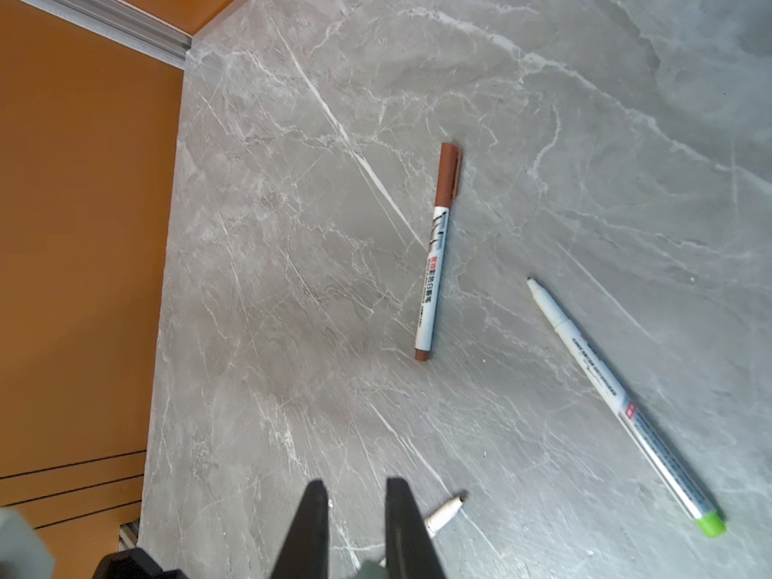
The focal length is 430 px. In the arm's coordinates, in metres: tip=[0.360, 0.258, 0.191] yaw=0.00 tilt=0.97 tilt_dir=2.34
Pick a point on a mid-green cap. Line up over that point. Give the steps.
Mid-green cap: at (712, 524)
Going straight down, the gripper lands at: (606, 412)
Gap right in the picture ≈ 0.039 m
Gap up in the picture ≈ -0.038 m
Picture right, in the arm's axes = (cos(yaw), sin(yaw)) = (cos(0.00), sin(0.00)) = (1.000, 0.000)
Picture up, in the arm's axes = (-sin(yaw), cos(yaw)) = (0.000, 1.000)
Move = gap right · picture right + gap up · picture up = 0.039 · (1.000, 0.000) + (-0.038) · (0.000, 1.000) = (0.039, -0.038) m
Target = tip + move = (0.360, 0.258) + (0.039, -0.038) = (0.399, 0.220) m
Length of the move = √(0.039² + (-0.038)²) = 0.054 m
Lined up to begin with (within 0.02 m)? 0.054 ≥ 0.02, so no
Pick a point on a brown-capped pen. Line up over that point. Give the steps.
Brown-capped pen: at (449, 153)
Going straight down, the gripper lands at: (606, 412)
Gap right in the picture ≈ -0.081 m
Gap up in the picture ≈ 0.150 m
Picture right, in the arm's axes = (cos(yaw), sin(yaw)) = (cos(0.00), sin(0.00)) = (1.000, 0.000)
Picture up, in the arm's axes = (-sin(yaw), cos(yaw)) = (0.000, 1.000)
Move = gap right · picture right + gap up · picture up = -0.081 · (1.000, 0.000) + 0.150 · (0.000, 1.000) = (-0.081, 0.150) m
Target = tip + move = (0.360, 0.258) + (-0.081, 0.150) = (0.279, 0.408) m
Length of the move = √((-0.081)² + 0.150²) = 0.170 m
Lined up to begin with (within 0.02 m)? 0.170 ≥ 0.02, so no
